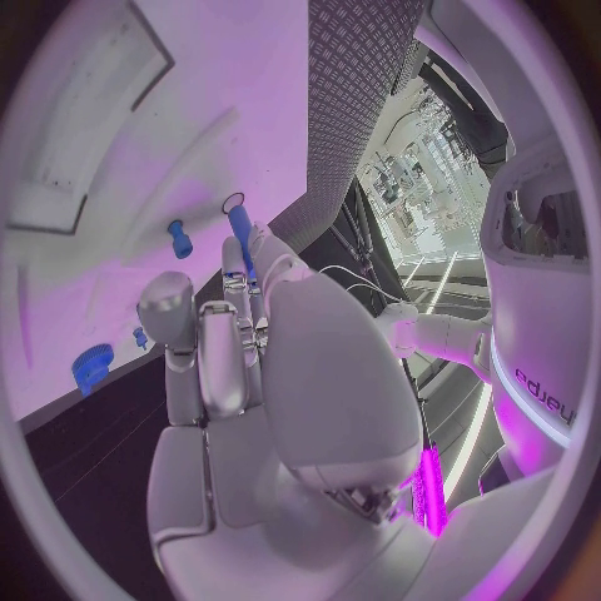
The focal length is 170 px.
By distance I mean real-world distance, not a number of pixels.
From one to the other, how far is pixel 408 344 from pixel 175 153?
1.699ft

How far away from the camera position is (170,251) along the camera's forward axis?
0.118 meters

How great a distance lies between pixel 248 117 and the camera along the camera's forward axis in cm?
7.7

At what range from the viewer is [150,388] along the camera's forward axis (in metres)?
0.606

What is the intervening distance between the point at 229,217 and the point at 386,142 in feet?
10.275

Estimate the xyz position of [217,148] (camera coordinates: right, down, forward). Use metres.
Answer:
(-0.047, -0.073, 0.081)

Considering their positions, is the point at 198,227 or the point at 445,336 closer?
the point at 198,227

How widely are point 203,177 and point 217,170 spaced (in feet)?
0.034

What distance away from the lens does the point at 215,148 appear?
0.080 meters

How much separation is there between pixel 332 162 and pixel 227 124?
0.559 feet

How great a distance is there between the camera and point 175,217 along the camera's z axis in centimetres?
9.5

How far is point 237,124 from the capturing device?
3.03 inches

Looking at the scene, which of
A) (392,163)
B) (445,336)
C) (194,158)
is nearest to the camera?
(194,158)

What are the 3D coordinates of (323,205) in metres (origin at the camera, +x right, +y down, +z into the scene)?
(0.061, -0.165, 0.348)

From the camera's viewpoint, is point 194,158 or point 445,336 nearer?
point 194,158

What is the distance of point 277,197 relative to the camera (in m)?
0.189

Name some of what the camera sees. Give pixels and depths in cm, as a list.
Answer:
- slim blue pin (242,237): 12.6 cm
- small blue peg (180,239): 9.8 cm

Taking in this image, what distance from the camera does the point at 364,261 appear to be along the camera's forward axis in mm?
670
